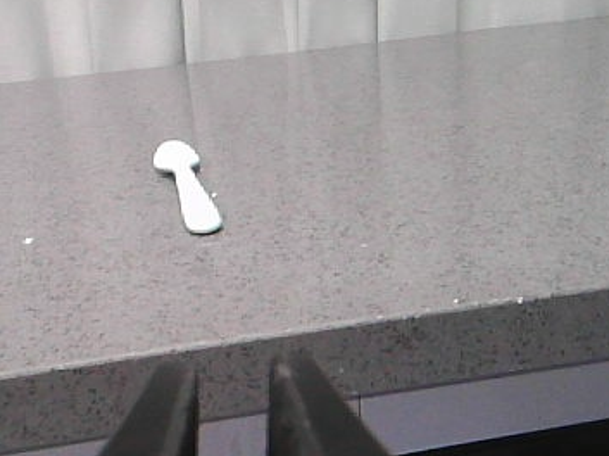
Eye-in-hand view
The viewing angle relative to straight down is 67 degrees.
